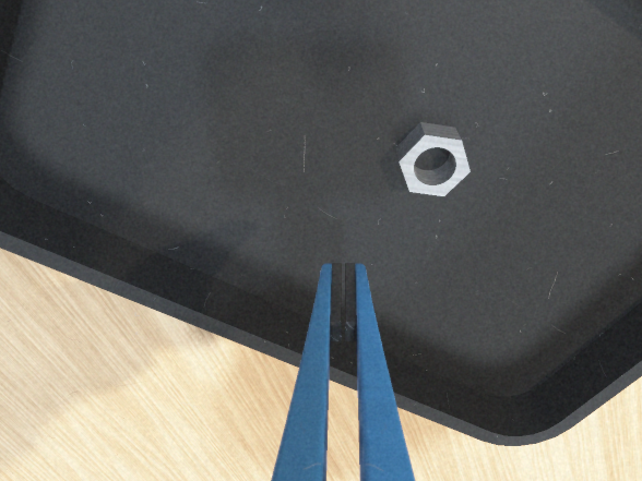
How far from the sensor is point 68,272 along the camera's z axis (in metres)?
0.172

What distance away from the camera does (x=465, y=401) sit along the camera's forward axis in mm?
221

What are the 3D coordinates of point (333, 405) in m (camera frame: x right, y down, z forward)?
(0.006, 0.076, 0.243)

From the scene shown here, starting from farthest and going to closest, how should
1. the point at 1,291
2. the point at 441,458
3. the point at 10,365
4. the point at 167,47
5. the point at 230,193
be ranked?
the point at 441,458
the point at 10,365
the point at 1,291
the point at 230,193
the point at 167,47

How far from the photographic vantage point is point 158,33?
0.486 ft

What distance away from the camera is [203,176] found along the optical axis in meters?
0.174

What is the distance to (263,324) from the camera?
193 millimetres

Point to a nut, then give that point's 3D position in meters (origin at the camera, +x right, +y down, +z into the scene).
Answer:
[440,175], at (0.038, -0.021, 0.166)

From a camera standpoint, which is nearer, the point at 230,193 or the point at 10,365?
the point at 230,193

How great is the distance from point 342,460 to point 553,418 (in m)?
0.107

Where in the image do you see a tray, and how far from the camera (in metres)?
(294, 169), 0.172 metres

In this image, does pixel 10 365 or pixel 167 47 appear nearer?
pixel 167 47

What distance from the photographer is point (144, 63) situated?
153mm

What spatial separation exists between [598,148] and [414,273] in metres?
0.074

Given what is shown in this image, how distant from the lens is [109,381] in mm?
237

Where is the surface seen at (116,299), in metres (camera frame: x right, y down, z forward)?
(-0.080, 0.023, 0.209)

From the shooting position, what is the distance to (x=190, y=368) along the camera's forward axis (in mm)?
231

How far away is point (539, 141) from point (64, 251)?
0.155 meters
